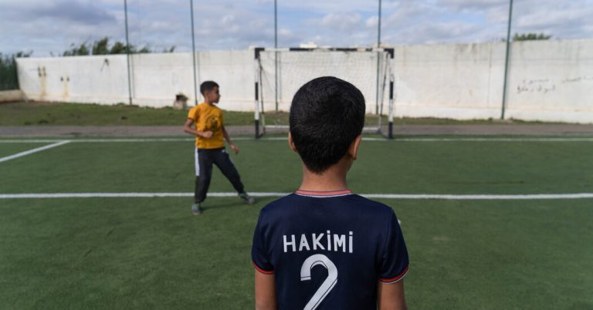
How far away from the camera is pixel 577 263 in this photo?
4711mm

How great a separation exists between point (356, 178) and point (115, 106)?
69.4ft

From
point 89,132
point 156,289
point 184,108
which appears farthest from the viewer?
point 184,108

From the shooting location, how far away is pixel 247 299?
13.1ft

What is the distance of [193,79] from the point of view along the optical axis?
24.0m

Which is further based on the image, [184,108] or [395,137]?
[184,108]

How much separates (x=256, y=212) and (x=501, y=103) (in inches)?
589

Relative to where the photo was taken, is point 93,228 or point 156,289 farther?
point 93,228

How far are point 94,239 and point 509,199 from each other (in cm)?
602

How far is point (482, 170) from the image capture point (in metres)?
9.28

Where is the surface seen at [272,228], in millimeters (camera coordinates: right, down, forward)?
(-85, 265, 1639)

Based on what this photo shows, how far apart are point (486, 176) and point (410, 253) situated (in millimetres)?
4449

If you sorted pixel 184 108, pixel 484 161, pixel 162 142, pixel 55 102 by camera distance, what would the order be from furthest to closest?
1. pixel 55 102
2. pixel 184 108
3. pixel 162 142
4. pixel 484 161

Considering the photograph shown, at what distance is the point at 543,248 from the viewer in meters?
5.10

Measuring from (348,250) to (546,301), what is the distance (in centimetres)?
317

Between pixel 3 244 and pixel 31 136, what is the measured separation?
1096cm

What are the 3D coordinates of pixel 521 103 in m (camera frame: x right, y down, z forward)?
(8.88, -2.03, 17.98)

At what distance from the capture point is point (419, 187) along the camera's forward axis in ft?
26.2

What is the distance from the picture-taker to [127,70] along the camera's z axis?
26.0 m

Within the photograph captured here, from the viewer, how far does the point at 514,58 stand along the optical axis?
17.9 m

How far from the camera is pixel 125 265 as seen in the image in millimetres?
4766

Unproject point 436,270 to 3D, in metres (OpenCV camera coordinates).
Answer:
(1.40, 1.15, 4.55)

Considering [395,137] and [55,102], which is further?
[55,102]
